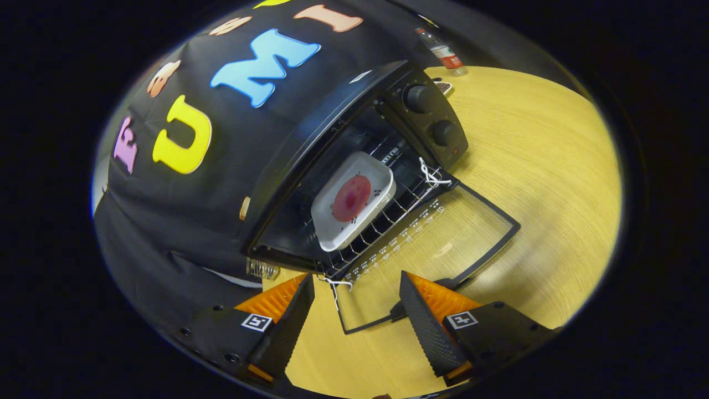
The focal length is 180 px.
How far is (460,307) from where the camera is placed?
0.259 feet

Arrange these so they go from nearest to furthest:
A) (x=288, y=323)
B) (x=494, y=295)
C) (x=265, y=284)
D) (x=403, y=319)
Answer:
(x=288, y=323) < (x=494, y=295) < (x=403, y=319) < (x=265, y=284)

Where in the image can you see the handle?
[444,282]

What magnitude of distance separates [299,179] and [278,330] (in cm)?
14.6

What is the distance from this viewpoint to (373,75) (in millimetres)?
140

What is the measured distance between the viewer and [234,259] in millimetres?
706

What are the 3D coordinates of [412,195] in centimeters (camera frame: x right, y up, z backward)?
(6.9, 1.6, -22.7)

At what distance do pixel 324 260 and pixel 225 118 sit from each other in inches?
24.48

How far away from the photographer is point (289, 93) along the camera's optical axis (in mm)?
457

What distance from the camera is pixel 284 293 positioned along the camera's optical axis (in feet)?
0.34

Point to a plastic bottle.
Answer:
(443, 52)

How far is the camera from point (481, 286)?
0.15 m

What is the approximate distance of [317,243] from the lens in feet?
1.06

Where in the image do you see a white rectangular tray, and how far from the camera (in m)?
(354, 221), 0.228 m

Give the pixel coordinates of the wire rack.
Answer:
(399, 205)

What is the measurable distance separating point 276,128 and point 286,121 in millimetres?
44

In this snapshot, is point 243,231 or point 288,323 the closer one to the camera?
point 288,323

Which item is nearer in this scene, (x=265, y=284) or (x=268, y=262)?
(x=268, y=262)

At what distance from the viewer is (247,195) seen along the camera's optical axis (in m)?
0.60

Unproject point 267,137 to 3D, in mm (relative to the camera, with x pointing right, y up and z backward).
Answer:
(-310, 268, -520)

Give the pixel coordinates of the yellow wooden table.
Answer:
(543, 166)

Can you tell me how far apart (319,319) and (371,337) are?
0.14 m

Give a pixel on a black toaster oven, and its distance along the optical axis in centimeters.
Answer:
(332, 127), 14.5 centimeters
